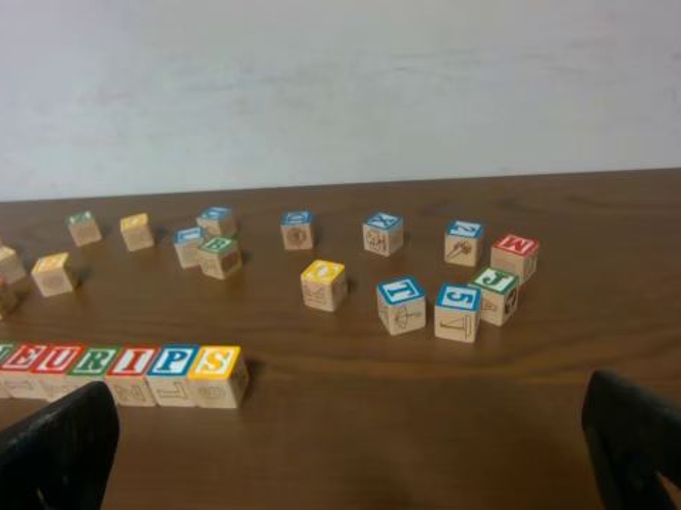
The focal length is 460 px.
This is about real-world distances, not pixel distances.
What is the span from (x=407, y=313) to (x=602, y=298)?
16.4 cm

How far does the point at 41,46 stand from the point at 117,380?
50.7 cm

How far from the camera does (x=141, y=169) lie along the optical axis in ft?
2.171

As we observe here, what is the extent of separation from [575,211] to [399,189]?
20.8 cm

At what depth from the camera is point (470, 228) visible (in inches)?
16.95

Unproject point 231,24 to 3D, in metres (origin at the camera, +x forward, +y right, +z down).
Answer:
(0.545, -0.129, -0.275)

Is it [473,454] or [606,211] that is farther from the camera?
[606,211]

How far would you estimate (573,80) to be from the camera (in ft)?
1.742

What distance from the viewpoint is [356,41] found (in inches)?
21.20

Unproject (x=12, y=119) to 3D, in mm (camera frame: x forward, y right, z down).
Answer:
(647, -467, -193)

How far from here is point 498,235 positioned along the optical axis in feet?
1.559

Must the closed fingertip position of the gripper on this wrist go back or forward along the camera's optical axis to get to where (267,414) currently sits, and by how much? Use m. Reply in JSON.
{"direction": "forward", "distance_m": 0.216}

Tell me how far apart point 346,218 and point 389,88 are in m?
0.171

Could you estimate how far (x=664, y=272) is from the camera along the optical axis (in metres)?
0.393

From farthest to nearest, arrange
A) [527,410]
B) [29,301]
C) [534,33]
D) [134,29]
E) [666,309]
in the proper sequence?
[134,29], [534,33], [29,301], [666,309], [527,410]

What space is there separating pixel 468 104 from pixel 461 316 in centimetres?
32.7

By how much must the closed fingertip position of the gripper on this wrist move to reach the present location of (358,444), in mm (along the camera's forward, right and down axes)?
(189, 11, 82)

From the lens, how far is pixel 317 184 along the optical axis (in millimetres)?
639

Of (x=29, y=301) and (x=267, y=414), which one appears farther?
(x=29, y=301)

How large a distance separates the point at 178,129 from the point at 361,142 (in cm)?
25.0

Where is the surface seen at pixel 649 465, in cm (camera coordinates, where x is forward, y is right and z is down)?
(7.7, 5.2, 3.6)

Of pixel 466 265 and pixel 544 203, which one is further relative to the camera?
pixel 544 203

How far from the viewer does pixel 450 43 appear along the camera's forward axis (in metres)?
0.527

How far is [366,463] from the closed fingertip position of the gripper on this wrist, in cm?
19.9

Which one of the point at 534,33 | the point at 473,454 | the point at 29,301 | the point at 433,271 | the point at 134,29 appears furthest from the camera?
the point at 134,29

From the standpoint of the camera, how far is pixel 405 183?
60.9 centimetres

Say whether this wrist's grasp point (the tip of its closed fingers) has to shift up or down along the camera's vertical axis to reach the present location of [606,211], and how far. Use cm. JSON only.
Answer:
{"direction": "up", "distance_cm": 8.1}
